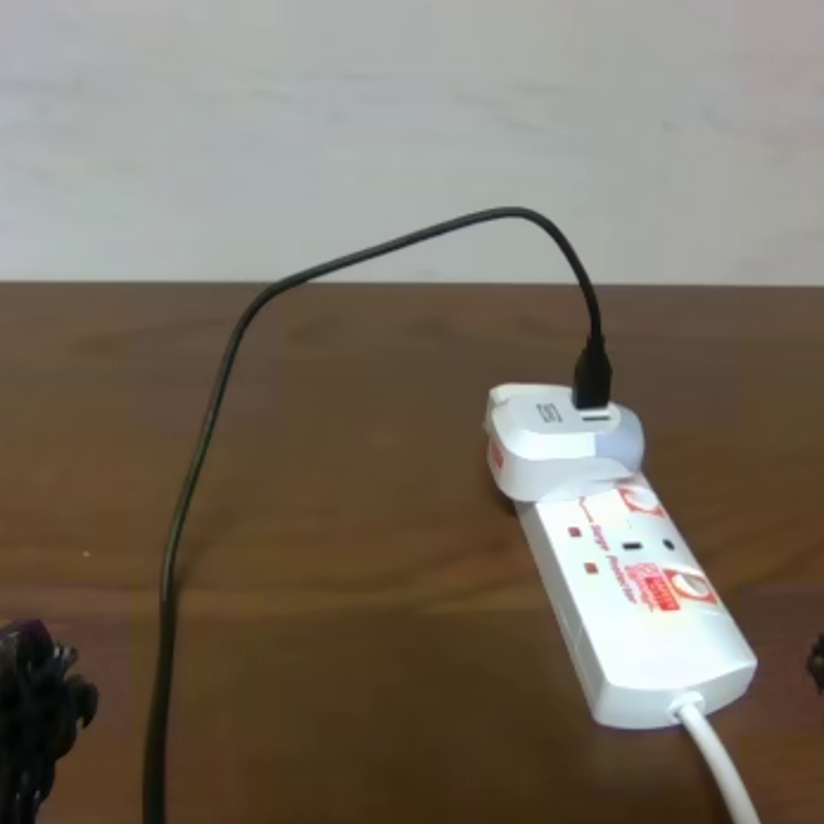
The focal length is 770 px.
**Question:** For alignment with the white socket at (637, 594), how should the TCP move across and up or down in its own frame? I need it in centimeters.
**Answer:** To center the white socket at (637, 594) on the tool axis, the gripper moves 8.2 centimeters right and 12.6 centimeters down.

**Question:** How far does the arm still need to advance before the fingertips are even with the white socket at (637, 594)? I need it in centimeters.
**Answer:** The white socket at (637, 594): 17.3 centimeters.

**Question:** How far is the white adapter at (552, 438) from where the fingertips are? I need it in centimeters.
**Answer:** Estimated at 25.0 centimeters.

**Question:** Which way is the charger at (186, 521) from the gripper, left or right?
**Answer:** I'm going with left.

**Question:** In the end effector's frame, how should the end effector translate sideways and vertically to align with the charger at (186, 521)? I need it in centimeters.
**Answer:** To center the charger at (186, 521) on the tool axis, the gripper moves 11.5 centimeters left and 13.2 centimeters down.

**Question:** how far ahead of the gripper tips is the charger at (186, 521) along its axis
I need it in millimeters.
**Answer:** About 233 millimeters.

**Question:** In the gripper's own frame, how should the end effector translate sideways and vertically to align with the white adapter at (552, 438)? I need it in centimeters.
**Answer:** To line the gripper up with the white adapter at (552, 438) in its own frame, it should move 5.3 centimeters right and 8.5 centimeters down.

